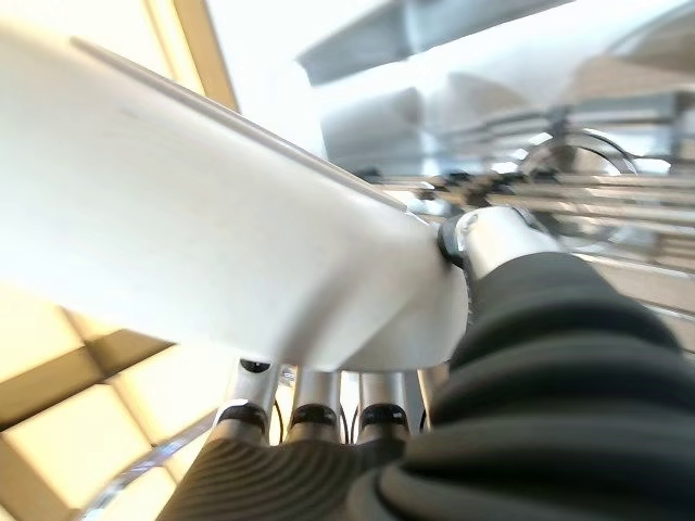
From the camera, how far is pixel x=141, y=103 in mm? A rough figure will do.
Roughly 65 millimetres.
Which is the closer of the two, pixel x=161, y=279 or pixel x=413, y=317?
Pixel x=161, y=279 is nearer.
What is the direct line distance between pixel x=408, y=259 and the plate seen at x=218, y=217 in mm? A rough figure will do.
The distance is about 48 millimetres.
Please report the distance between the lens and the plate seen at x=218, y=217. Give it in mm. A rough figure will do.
Close to 70 millimetres.
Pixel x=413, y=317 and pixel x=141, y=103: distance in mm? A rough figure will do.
About 77 millimetres, straight-line.
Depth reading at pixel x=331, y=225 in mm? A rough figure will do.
Around 80 millimetres.
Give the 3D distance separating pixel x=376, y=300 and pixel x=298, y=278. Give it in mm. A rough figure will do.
Around 21 millimetres, point to point.
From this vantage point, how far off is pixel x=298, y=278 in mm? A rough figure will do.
I'd say 77 millimetres.
